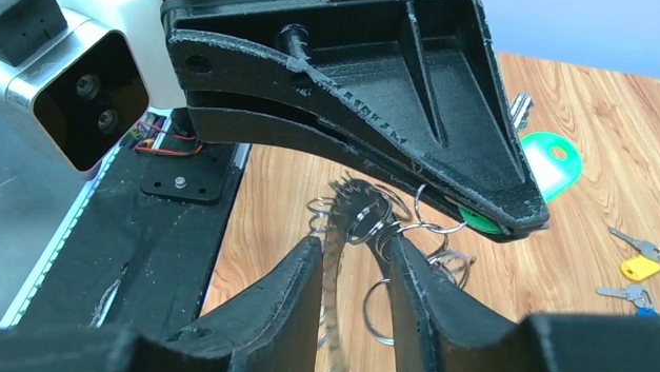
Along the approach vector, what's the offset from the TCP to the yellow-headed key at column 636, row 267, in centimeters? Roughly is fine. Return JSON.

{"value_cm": 14}

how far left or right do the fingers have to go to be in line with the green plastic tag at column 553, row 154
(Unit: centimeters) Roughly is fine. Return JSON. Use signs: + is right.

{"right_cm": 7}

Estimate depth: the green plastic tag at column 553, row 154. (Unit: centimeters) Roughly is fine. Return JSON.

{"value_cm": 14}

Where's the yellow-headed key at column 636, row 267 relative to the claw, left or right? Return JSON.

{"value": "right"}

